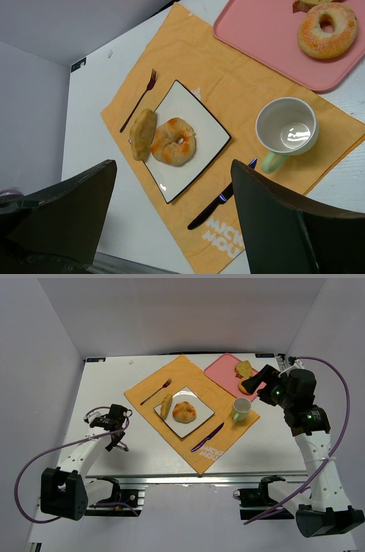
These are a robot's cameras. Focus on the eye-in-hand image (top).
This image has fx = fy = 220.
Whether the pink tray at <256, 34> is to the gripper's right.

yep

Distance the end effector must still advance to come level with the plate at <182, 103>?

33.1 centimeters

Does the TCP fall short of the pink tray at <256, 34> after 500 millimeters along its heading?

nope

